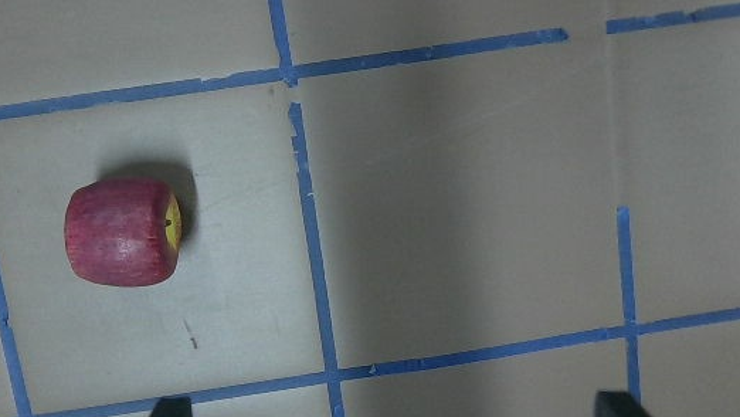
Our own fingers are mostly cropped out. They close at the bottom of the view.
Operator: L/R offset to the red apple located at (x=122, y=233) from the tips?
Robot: Probably 15.3 cm left.
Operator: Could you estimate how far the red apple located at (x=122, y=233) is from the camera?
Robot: It's about 42.3 cm away.
